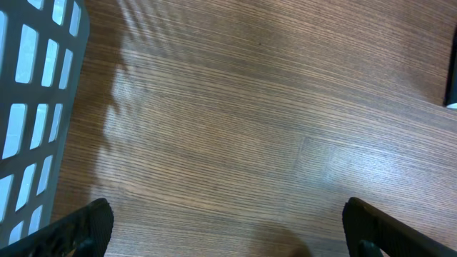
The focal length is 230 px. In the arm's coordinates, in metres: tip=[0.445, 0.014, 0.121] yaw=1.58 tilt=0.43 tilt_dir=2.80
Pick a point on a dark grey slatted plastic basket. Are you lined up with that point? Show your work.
Dark grey slatted plastic basket: at (43, 24)
Spot straight below the gripper: (206, 156)
Offset right in the image ≈ -0.101 m
Offset up in the image ≈ 0.092 m
Image right, in the arm's axes = (cos(yaw), sin(yaw)) = (cos(1.58), sin(1.58)) = (-0.009, 1.000)
Image up, in the arm's axes = (-sin(yaw), cos(yaw)) = (-1.000, -0.009)
Move = offset right × image right + offset up × image up = -0.101 × (-0.009, 1.000) + 0.092 × (-1.000, -0.009) = (-0.091, -0.102) m
Target = tip + move = (0.445, 0.014) + (-0.091, -0.102) = (0.354, -0.088) m
Distance to move = √((-0.091)² + (-0.102)²) = 0.137 m
Lined up (within 0.02 m)? 0.137 ≥ 0.02, so no
